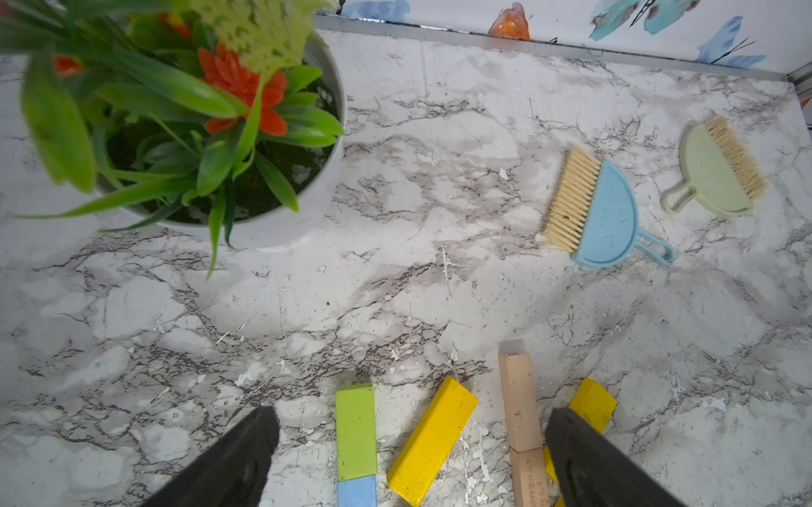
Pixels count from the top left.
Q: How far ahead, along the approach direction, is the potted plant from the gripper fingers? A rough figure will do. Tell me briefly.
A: Around 3 centimeters to go.
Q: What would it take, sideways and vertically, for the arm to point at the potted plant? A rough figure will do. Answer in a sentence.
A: Slide 7 centimeters to the left and 9 centimeters up.
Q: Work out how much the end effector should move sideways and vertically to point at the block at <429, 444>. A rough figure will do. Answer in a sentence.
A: 2 centimeters to the right and 14 centimeters down should do it.
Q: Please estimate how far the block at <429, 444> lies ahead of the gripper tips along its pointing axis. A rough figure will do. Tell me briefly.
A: 8 centimeters from the fingertips.
